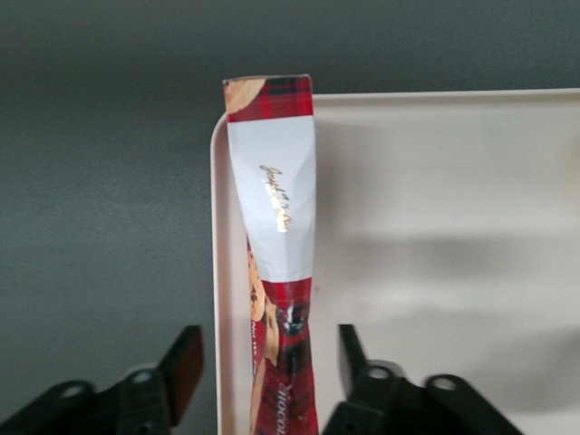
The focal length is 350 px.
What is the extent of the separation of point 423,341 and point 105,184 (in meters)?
0.25

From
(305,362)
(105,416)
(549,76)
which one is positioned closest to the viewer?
(105,416)

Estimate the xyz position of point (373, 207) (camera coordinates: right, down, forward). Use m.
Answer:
(0.057, -0.010, 0.247)

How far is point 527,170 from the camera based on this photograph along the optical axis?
243mm

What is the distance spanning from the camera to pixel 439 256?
24.6 cm

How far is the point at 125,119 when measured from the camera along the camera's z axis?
251 mm

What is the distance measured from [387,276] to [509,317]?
0.298 ft

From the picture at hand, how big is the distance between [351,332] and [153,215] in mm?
172

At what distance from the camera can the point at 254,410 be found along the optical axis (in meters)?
0.18

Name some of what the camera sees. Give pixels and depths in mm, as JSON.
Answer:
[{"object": "red cookie box", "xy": [276, 272], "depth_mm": 156}]

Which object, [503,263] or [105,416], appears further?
[503,263]

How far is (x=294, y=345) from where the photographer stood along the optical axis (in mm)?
155

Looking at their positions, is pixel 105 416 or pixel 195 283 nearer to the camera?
pixel 105 416

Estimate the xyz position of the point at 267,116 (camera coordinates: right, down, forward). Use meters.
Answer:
(-0.011, -0.047, 0.157)

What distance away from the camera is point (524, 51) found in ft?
0.79

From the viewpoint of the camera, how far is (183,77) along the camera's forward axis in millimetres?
249

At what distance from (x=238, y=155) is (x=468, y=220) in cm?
17.3

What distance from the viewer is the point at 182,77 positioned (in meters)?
0.25
